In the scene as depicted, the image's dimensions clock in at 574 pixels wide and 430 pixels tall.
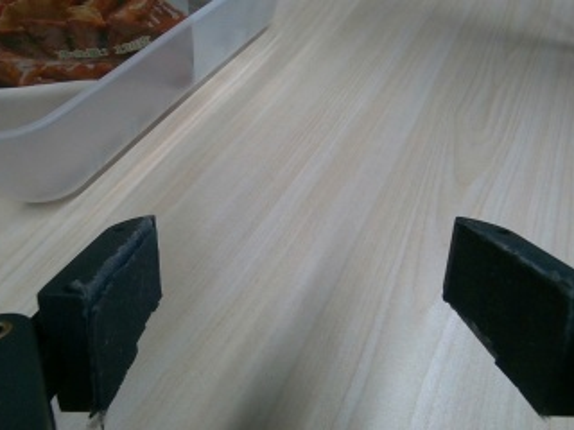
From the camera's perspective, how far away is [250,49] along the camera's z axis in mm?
260

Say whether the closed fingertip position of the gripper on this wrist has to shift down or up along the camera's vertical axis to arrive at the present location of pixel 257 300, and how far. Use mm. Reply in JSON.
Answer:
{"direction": "down", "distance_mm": 27}

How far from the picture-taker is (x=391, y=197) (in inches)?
7.94

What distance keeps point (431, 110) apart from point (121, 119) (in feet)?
0.60

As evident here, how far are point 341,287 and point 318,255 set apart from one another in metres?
0.02

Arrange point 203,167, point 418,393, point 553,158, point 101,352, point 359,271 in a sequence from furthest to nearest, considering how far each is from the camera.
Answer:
point 553,158
point 203,167
point 359,271
point 418,393
point 101,352

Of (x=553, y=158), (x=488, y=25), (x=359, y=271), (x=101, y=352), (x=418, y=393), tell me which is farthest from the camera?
(x=488, y=25)

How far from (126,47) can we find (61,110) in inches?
2.42

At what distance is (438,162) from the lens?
0.730ft

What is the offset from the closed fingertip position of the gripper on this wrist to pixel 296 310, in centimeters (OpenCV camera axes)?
(0.0, 3.2, 4.6)

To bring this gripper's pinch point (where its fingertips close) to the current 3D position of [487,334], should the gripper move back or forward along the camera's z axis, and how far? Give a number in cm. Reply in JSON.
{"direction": "back", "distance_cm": 3.0}

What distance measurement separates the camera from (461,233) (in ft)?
0.30

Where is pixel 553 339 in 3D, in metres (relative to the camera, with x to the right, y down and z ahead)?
(0.046, 0.021, 0.068)

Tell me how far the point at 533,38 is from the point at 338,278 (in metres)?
0.29

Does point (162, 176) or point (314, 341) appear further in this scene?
point (162, 176)

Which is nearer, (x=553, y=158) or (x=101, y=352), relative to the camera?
(x=101, y=352)

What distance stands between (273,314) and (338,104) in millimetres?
140

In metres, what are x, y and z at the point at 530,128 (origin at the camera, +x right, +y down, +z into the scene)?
(0.154, -0.055, 0.252)

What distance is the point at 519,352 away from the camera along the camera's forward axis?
0.249 ft

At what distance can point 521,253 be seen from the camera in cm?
7.6

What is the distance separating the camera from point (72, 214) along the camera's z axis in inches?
6.66

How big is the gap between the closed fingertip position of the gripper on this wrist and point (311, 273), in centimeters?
6.0

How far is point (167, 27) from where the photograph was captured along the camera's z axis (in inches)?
6.93

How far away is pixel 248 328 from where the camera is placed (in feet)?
0.50

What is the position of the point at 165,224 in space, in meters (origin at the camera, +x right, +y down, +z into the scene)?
(-0.055, 0.004, 0.174)

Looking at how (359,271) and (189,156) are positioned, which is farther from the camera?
(189,156)

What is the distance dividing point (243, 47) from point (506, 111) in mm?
178
